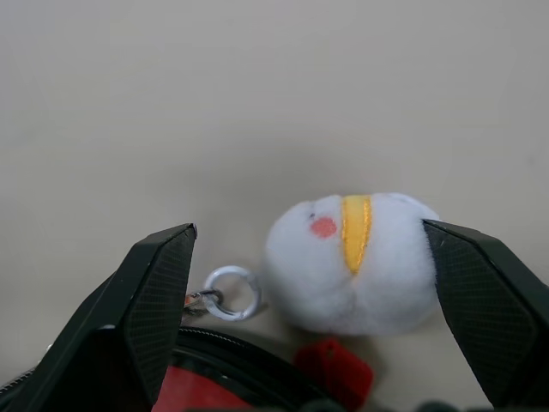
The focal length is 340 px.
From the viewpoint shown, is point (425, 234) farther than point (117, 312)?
Yes

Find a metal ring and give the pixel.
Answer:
(230, 292)

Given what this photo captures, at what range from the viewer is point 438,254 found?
8.6 centimetres

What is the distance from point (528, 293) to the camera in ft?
0.207

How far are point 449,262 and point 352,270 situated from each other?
25 mm

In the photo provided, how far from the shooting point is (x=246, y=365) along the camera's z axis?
3.91 inches

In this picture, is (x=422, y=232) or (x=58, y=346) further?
(x=422, y=232)

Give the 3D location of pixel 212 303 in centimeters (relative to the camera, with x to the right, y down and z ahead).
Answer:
(-2.0, 3.4, 11.6)

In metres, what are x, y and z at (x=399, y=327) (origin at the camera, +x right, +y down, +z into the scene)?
(0.038, 0.035, 0.097)

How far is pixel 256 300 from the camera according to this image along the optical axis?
4.57 inches

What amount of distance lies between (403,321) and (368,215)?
0.032 metres

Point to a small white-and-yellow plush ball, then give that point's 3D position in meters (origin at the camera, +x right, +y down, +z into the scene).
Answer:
[352,263], at (0.023, 0.016, 0.094)

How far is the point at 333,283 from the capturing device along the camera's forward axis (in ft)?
0.311

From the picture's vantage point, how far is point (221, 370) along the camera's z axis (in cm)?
9.9

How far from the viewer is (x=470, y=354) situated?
77 mm

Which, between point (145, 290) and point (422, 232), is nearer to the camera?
point (145, 290)

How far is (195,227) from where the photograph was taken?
0.098m

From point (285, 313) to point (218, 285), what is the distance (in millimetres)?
28

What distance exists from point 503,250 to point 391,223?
1.13 inches
